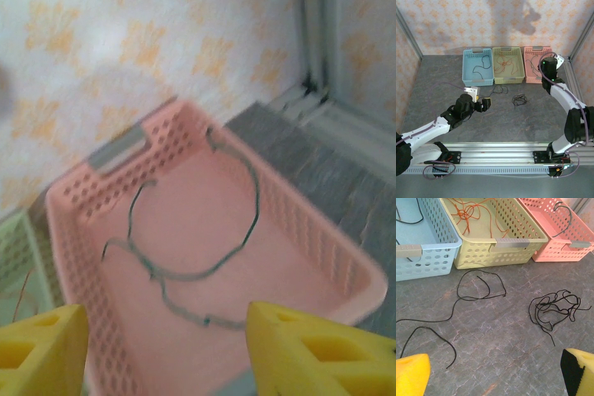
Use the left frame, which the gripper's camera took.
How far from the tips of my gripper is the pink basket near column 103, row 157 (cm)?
32.2
